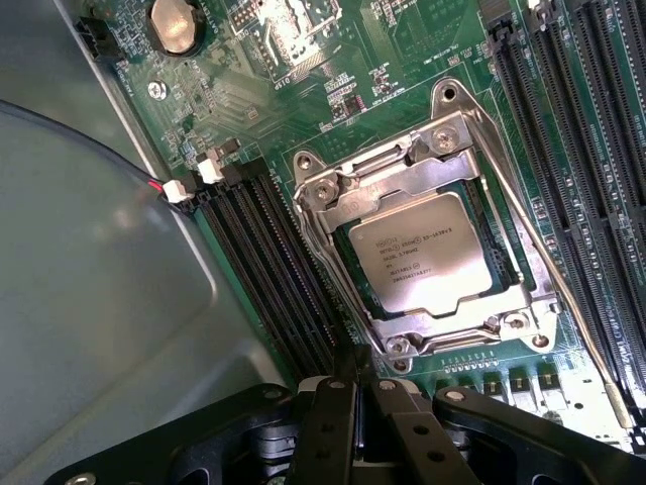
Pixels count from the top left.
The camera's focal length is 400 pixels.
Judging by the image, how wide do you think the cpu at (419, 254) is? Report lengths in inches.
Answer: 1.7
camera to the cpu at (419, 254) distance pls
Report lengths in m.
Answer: 0.144
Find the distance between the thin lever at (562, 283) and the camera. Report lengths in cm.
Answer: 13.5
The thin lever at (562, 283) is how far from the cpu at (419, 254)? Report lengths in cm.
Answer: 4.9
